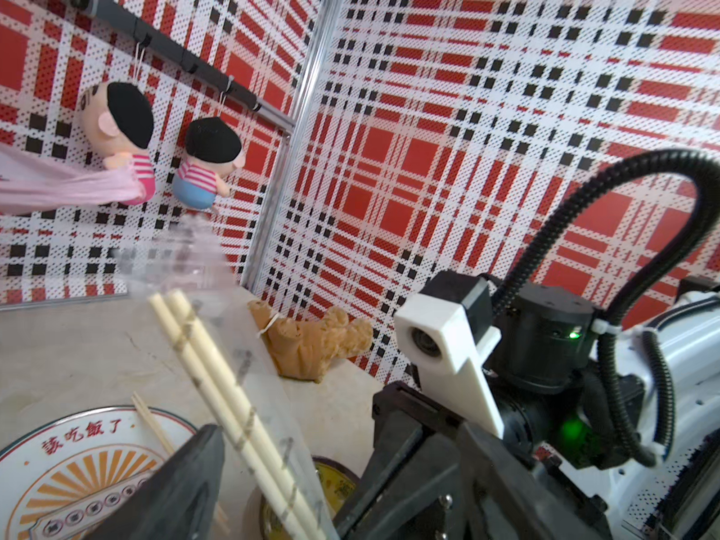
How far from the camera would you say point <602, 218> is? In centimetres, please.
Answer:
about 59.9 cm
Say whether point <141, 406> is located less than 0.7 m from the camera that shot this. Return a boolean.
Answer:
true
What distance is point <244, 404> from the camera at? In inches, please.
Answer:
about 3.4 in
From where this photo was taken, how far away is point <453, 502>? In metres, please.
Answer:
about 0.159 m
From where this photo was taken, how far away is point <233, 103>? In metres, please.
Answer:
about 0.671 m
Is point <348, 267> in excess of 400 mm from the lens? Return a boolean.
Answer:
true
